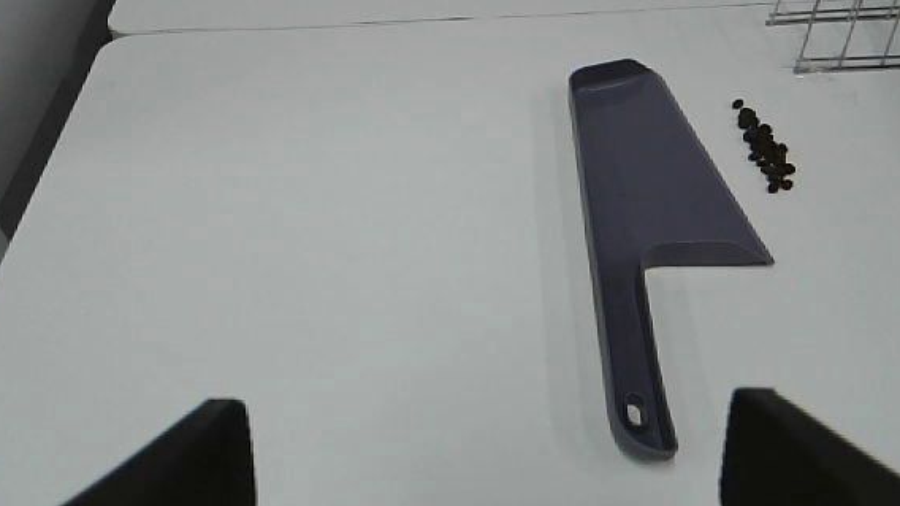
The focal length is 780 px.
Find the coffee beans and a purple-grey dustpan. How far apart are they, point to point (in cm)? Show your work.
Coffee beans: at (764, 153), depth ≈ 57.4 cm
Purple-grey dustpan: at (652, 165), depth ≈ 56.6 cm
Gap across the image ≈ 8.4 cm
Depth gap = 57.4 - 56.6 = 0.8 cm
Straight-line distance = √(gap across the image² + depth gap²) = √(8.4² + 0.8²) = 8.4 cm
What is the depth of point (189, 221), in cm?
52.5
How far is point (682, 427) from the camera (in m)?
0.415
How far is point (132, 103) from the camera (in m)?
0.616
